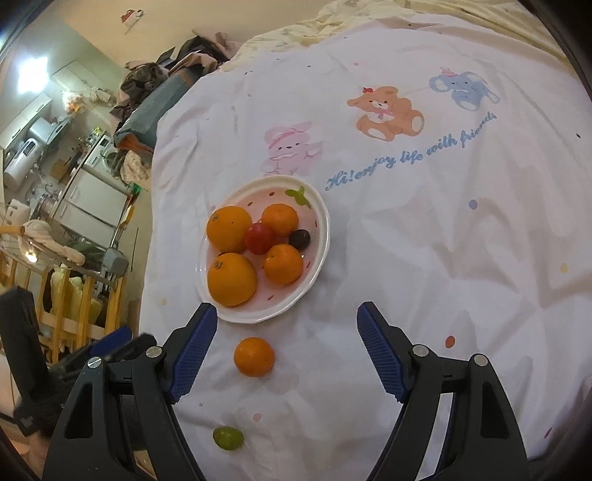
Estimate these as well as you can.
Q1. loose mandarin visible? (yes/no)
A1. yes

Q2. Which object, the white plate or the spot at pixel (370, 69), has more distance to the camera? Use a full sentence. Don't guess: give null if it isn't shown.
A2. Of the two, the white plate and the spot at pixel (370, 69), the farther is the spot at pixel (370, 69).

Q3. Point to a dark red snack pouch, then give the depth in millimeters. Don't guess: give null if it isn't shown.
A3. null

